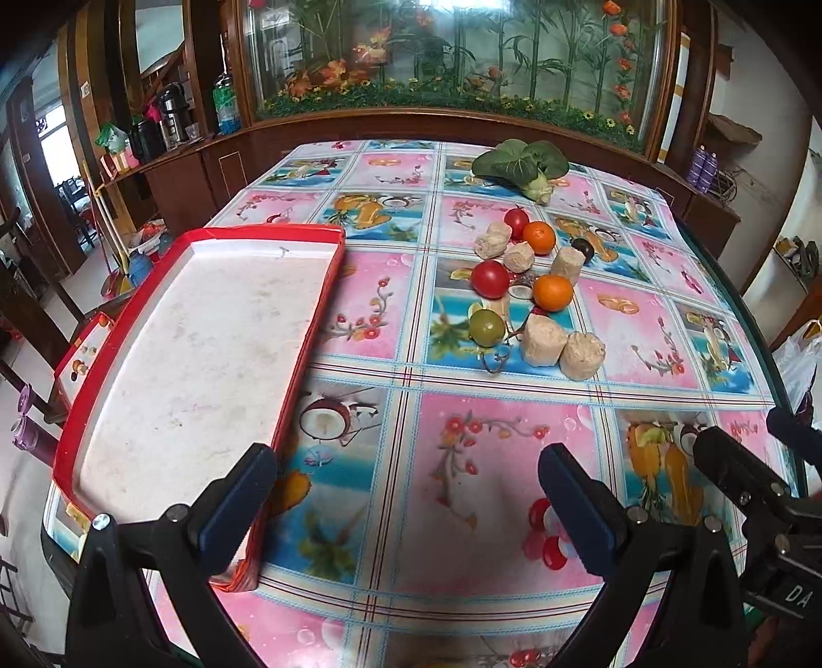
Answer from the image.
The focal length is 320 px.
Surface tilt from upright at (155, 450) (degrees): 89
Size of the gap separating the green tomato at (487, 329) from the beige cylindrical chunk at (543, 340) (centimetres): 1.2
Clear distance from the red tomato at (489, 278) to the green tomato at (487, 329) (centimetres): 3.1
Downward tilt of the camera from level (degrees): 49
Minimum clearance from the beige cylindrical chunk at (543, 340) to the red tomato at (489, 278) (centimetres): 4.2
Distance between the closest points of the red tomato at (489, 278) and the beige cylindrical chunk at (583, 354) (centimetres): 6.7
